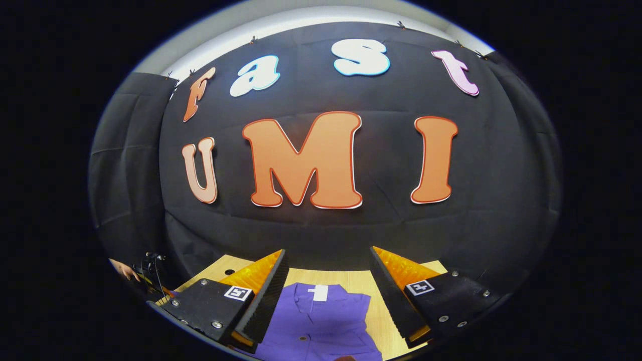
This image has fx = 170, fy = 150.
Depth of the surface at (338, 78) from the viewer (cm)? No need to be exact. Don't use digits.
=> thirty-seven centimetres
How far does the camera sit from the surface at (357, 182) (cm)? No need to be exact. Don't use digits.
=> forty-four centimetres
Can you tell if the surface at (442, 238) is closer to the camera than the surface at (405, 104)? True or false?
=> false
